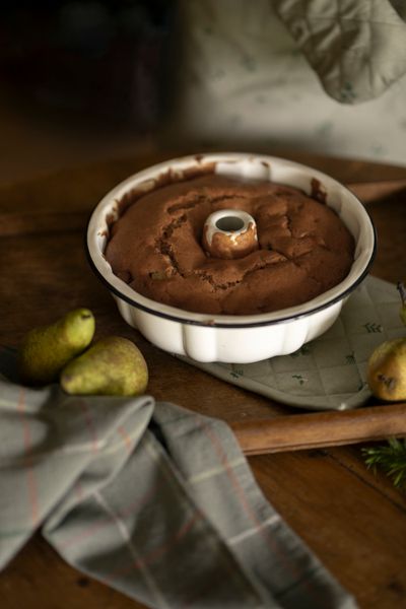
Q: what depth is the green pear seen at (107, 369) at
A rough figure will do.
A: 102 centimeters
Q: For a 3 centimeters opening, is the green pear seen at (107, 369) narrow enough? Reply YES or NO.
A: NO
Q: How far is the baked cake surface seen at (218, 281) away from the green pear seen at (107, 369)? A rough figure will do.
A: 14 centimeters
